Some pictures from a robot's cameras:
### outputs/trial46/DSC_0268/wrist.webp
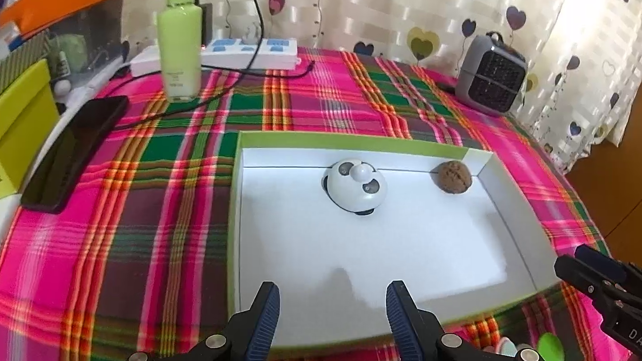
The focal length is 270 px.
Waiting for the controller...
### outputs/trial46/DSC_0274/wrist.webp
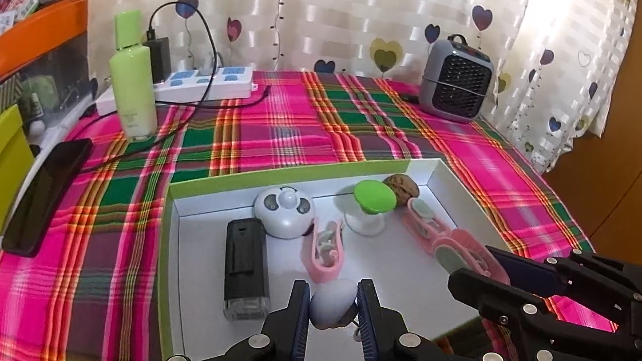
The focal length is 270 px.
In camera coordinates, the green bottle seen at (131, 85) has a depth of eight inches.
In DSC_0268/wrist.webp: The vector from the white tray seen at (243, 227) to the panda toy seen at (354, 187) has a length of three inches.
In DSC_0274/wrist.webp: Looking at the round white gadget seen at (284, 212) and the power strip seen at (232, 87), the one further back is the power strip.
